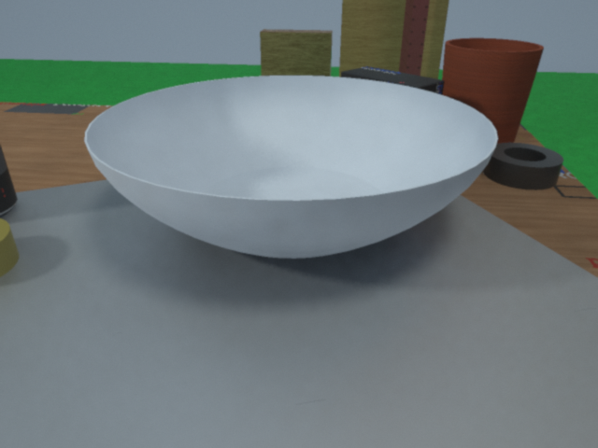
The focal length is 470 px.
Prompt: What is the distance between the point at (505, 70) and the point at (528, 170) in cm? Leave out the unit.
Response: 11

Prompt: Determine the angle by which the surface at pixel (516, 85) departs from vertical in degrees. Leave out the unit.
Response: 4

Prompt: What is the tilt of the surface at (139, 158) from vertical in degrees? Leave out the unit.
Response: 41

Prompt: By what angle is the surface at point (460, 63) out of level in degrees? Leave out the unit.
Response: 87

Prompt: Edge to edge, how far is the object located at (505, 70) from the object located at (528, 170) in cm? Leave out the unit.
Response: 4

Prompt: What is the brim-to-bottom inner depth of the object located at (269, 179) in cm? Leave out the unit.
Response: 6

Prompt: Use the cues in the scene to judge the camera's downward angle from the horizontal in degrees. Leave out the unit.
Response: 29

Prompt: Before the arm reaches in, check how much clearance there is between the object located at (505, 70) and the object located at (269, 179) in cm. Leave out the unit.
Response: 8

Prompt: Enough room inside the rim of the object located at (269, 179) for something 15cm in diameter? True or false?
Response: True

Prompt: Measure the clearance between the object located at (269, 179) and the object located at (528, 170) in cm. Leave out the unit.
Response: 6

